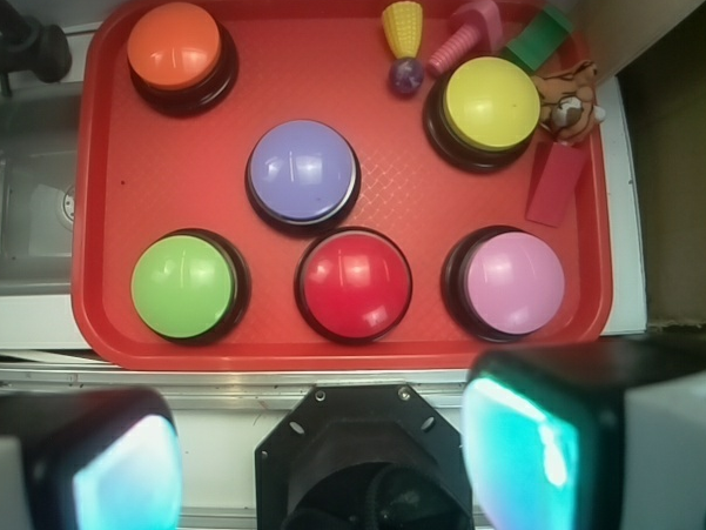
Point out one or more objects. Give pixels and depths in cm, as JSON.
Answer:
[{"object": "tray", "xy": [101, 161], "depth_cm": 29.2}, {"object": "yellow cone", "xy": [402, 26], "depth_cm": 29.4}, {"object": "pink toy", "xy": [462, 38], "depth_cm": 29.6}]

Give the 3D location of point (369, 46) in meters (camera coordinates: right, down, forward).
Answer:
(0.014, -0.180, 0.316)

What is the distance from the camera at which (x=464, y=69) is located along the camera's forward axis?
0.924 feet

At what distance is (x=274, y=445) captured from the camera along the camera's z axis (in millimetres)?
274

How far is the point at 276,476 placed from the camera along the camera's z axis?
268mm

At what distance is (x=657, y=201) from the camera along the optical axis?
1.028 ft

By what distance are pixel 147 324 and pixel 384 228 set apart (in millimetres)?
191

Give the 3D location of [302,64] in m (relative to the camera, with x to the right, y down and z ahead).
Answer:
(-0.040, -0.164, 0.311)

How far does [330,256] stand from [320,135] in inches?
3.36

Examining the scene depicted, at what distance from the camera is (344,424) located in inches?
10.57

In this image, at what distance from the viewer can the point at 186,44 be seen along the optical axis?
27.2 cm

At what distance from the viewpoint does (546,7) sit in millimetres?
308

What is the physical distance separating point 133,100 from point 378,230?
22.8 centimetres

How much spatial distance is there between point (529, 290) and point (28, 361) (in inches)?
15.33

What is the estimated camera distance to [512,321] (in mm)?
277
